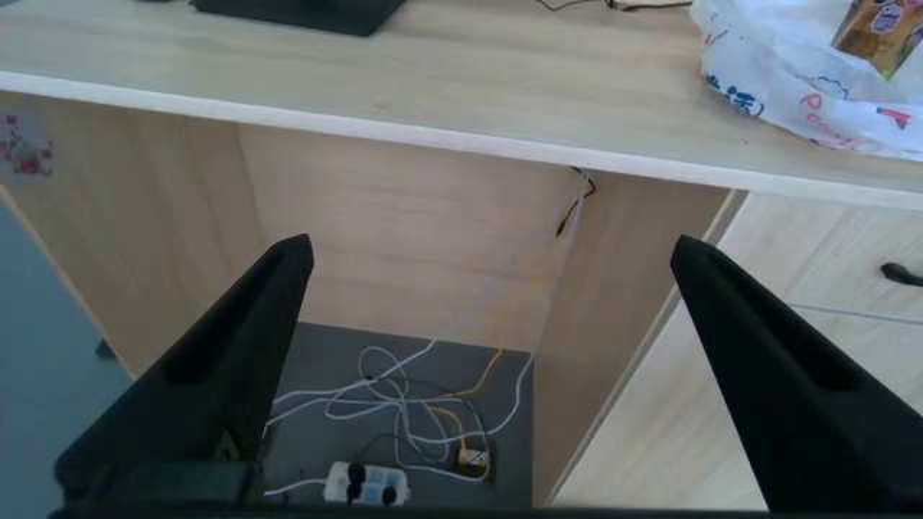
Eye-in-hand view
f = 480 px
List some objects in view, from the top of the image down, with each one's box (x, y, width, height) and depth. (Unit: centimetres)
1. white plastic bag: [691, 0, 232, 161]; 43.1 cm
2. white power strip: [323, 461, 87, 45]; 104.7 cm

